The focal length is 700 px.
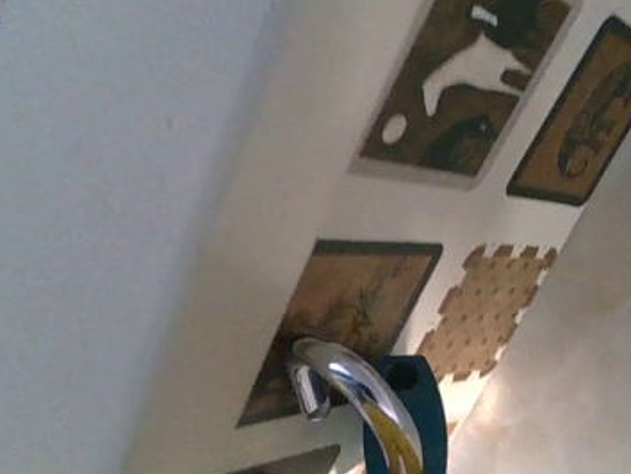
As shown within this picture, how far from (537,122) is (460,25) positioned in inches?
1.07

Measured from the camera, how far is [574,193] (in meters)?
0.116

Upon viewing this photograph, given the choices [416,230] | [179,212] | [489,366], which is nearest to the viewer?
[179,212]

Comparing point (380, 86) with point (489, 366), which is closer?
point (380, 86)

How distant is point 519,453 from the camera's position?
0.131m

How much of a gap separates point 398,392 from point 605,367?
0.157 ft

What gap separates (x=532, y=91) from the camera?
89 millimetres

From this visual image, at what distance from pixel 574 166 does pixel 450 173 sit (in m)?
0.034

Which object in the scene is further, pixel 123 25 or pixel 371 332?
pixel 371 332

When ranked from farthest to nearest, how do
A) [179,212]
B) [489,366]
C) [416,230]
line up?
[489,366] > [416,230] > [179,212]

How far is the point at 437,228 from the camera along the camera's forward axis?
9.2 centimetres

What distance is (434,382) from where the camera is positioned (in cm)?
9.7

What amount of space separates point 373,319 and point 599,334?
5.2 centimetres

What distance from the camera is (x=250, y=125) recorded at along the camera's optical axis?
6.2cm

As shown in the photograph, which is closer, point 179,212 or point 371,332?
point 179,212

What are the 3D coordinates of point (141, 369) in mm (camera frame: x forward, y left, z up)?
(70, 17, -13)

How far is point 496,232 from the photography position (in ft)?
0.342

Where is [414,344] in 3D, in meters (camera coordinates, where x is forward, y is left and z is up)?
(0.106, -0.015, -0.017)

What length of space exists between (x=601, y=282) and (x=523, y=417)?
3.1cm

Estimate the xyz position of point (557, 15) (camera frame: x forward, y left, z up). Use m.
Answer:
(0.083, -0.029, 0.027)

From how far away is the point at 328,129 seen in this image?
0.068m

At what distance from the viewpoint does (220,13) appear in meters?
0.062

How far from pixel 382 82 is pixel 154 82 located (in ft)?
0.071
